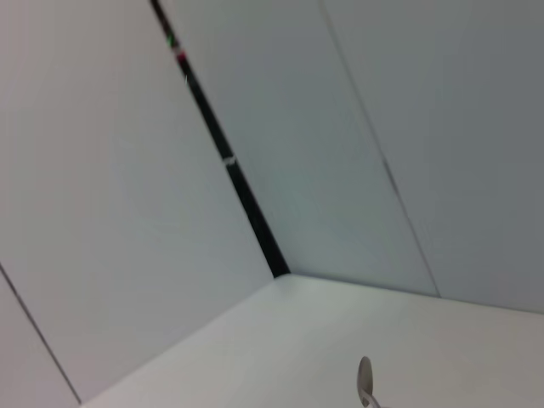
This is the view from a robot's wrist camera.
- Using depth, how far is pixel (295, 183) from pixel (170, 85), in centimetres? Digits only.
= 29.3
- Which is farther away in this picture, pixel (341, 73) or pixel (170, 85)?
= pixel (170, 85)
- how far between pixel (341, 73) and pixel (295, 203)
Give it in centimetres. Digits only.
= 29.9
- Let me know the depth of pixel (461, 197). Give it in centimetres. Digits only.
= 57.9
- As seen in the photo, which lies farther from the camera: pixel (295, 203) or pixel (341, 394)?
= pixel (295, 203)
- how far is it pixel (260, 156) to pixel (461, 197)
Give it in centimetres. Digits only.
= 41.5
